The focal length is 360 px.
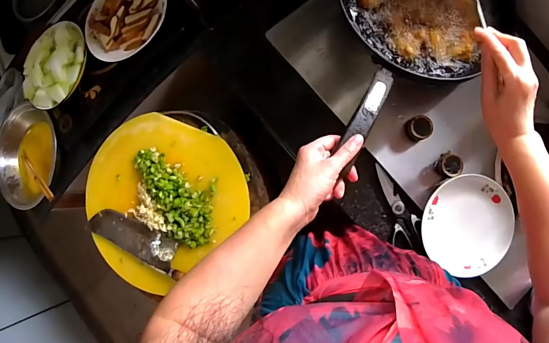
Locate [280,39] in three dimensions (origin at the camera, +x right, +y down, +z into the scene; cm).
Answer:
(0.5, -25.5, 67.3)

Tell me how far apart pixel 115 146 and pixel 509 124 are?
27.33 inches

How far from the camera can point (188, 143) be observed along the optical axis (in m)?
0.689

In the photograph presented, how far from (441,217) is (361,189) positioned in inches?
6.15

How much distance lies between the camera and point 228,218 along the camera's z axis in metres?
0.679

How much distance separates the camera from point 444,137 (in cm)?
63.4

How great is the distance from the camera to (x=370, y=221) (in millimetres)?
639

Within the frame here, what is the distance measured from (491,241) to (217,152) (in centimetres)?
55.3

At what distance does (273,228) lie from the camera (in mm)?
400

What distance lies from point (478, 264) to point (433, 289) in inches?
13.82

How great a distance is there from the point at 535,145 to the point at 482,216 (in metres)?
0.310

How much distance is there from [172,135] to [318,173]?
1.255 ft

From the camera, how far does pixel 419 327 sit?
0.821 ft

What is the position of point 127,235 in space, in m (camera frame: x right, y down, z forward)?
(-0.303, 0.129, 0.684)

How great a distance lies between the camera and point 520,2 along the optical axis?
591 mm

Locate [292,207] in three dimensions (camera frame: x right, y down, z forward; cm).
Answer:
(2.0, 4.0, 40.5)

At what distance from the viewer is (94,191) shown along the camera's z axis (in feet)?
2.262

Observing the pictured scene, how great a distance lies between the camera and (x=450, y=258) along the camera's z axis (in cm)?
59.2
